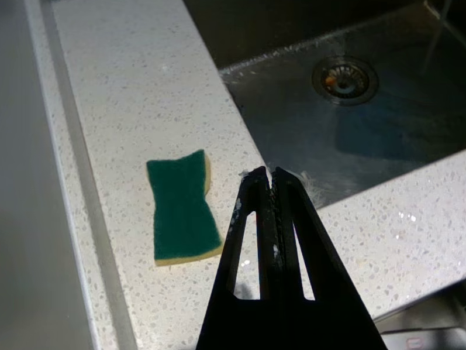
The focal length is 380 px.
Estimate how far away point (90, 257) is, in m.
0.280
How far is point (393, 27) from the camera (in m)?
0.741
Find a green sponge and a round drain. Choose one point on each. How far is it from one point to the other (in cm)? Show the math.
Green sponge: at (186, 235), depth ≈ 31.6 cm
Round drain: at (345, 78), depth ≈ 69.3 cm
Offset across the image ≈ 34.6 cm
Depth offset = 69.3 − 31.6 = 37.7 cm
Straight-line distance = √(offset across the image² + depth offset²) = √(34.6² + 37.7²) = 51.2 cm
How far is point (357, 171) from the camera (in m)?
0.604
